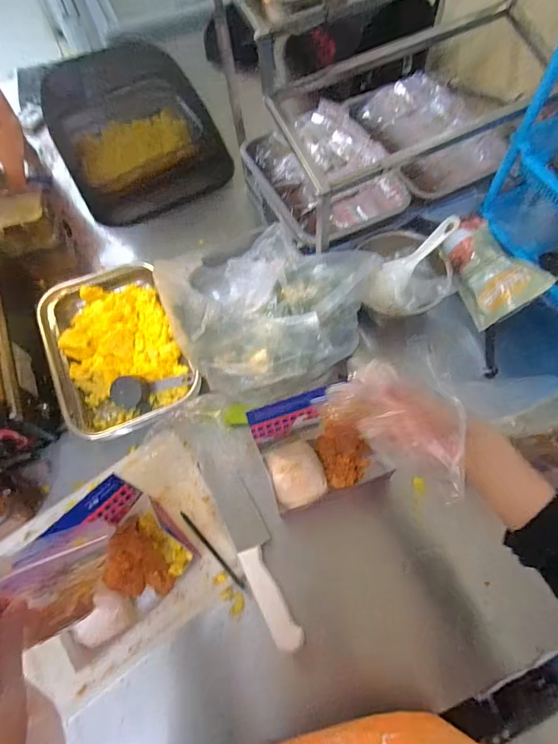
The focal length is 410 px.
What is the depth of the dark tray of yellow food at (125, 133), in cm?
92.5
